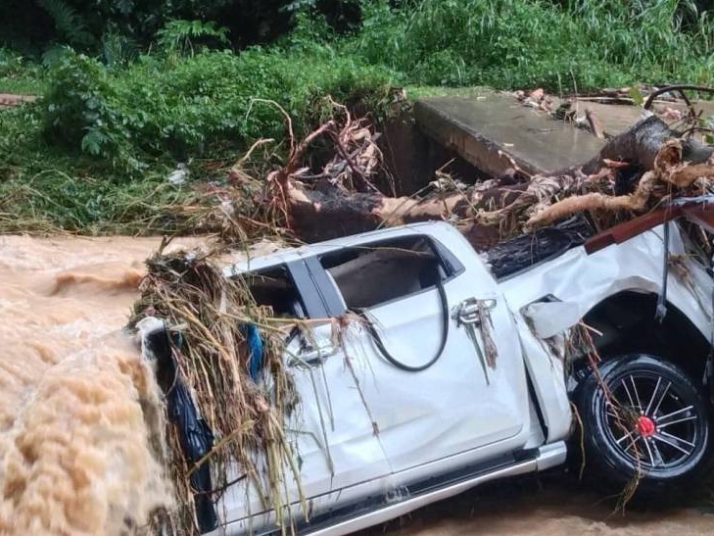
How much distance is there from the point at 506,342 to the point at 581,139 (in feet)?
13.9

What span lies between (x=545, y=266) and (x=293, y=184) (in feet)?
11.2

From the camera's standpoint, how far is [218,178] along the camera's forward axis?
1124 cm

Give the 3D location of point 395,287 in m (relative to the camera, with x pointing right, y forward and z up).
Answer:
(0.23, 6.18, -0.12)

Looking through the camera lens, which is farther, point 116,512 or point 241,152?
point 241,152

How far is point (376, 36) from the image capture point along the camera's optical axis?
545 inches

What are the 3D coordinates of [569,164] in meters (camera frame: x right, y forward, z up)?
(1.72, 8.23, 0.84)

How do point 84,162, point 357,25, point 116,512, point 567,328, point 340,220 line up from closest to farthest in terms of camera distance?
point 116,512 → point 567,328 → point 340,220 → point 84,162 → point 357,25

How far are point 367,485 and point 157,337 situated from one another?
1.32 metres

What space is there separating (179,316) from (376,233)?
4.33ft

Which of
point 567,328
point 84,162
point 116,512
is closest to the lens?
point 116,512

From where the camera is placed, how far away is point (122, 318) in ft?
23.0

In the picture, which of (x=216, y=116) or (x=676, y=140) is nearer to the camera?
(x=676, y=140)

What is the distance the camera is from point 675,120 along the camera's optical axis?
861cm

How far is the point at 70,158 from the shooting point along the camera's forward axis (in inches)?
445

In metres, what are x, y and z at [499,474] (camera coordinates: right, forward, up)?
(0.79, 5.65, -1.14)

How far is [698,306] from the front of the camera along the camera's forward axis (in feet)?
20.3

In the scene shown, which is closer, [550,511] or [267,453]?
[267,453]

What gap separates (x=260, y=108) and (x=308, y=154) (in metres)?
0.79

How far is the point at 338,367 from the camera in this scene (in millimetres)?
5338

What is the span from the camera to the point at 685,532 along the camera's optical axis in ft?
18.9

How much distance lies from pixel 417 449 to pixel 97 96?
7.21 metres

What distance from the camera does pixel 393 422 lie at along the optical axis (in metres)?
5.39
